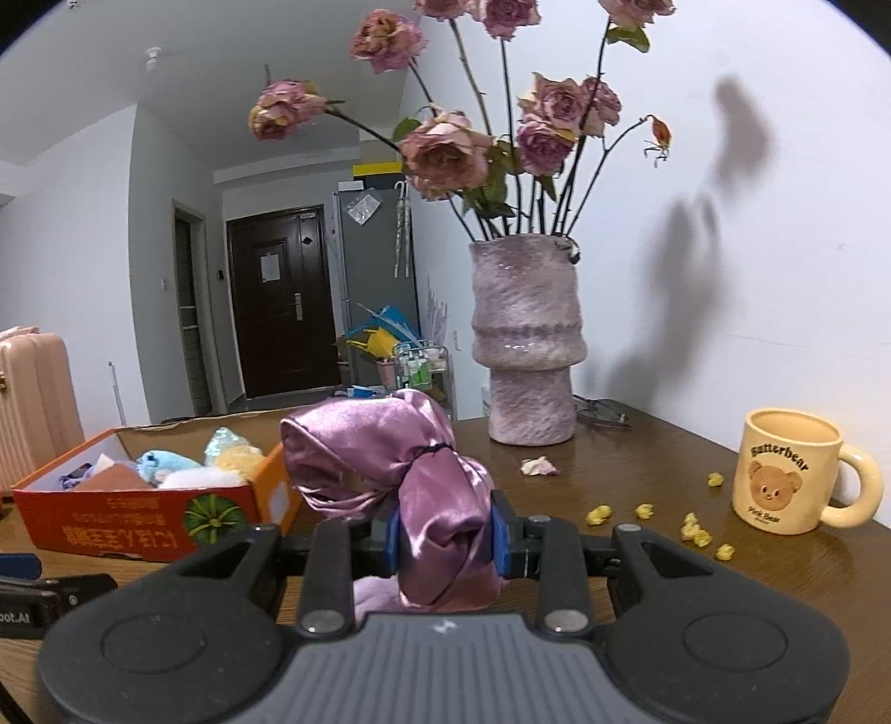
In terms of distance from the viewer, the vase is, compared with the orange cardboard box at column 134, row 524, farther.
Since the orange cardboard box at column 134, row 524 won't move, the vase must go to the left in the image to meet it.
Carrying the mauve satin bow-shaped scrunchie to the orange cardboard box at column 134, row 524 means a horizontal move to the left in the frame.
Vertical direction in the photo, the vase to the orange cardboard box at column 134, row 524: down.
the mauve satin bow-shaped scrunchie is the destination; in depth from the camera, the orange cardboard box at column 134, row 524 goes closer
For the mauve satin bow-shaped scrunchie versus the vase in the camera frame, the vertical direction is down.
